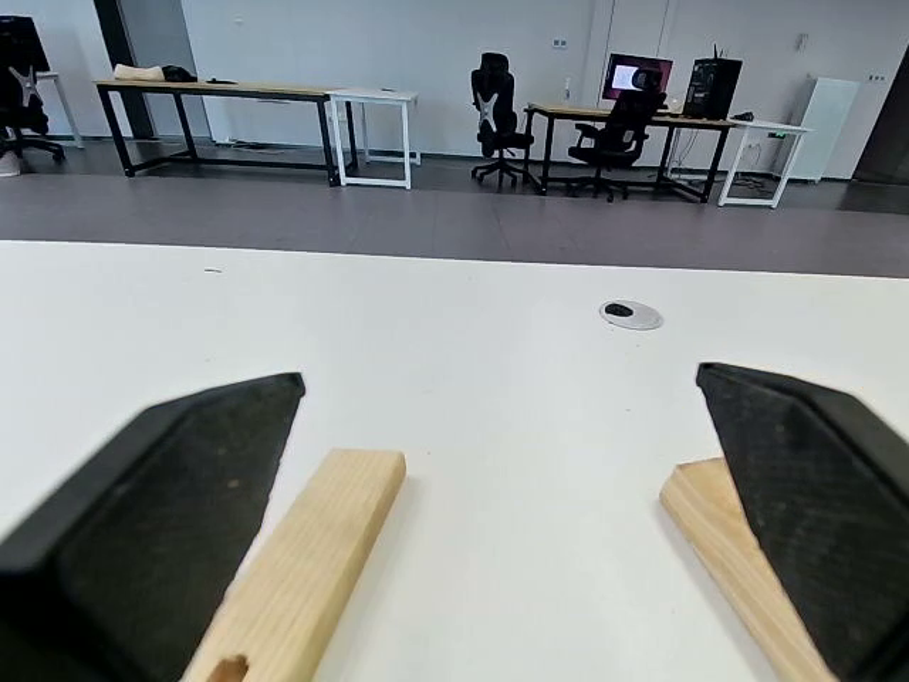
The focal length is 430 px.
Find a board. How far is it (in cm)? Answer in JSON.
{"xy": [276, 618], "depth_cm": 15.7}
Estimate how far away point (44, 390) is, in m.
0.28
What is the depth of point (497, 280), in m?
0.47
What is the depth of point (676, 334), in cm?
39.4
